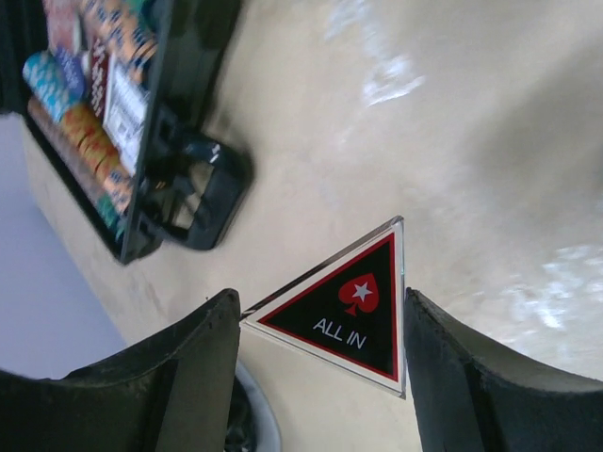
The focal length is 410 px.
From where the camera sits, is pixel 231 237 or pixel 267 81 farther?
pixel 231 237

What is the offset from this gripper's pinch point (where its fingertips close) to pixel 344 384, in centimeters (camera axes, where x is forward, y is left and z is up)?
(17.0, -2.6, -9.6)

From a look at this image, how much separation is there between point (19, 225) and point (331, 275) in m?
0.931

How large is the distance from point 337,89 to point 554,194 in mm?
116

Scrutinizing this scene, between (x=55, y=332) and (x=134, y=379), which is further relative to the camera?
(x=55, y=332)

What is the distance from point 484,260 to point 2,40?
0.459 metres

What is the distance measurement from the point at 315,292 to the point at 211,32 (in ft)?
0.565

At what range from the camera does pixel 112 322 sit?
803 mm

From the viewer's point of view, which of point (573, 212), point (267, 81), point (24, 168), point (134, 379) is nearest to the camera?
point (134, 379)

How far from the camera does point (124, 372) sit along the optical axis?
0.241ft

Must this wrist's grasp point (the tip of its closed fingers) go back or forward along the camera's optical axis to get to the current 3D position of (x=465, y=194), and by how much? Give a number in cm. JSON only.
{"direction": "forward", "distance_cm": 3.7}

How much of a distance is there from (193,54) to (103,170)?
0.609 ft

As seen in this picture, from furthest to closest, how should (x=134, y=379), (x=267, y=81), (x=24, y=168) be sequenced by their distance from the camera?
1. (x=24, y=168)
2. (x=267, y=81)
3. (x=134, y=379)

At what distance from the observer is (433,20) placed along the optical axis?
0.165 meters

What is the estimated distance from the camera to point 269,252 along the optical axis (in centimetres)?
31.9

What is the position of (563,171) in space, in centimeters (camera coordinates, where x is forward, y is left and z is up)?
(15.1, -10.2, 2.1)

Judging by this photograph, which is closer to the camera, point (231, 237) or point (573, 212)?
point (573, 212)

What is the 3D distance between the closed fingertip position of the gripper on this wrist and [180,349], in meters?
0.068

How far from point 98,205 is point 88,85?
11.3 centimetres

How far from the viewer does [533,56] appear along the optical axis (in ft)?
0.474

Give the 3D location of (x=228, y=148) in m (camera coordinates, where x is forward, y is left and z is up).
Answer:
(0.273, 0.048, 0.051)

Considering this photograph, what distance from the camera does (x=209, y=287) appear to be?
1.386 ft

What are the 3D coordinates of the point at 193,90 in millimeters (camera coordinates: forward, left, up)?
(267, 68, 86)

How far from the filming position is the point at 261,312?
0.142 metres

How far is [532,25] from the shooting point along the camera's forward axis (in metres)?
0.141

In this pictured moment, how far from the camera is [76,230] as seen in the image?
704mm

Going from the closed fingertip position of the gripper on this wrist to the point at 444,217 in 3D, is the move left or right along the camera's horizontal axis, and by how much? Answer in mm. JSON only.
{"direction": "right", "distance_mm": 62}
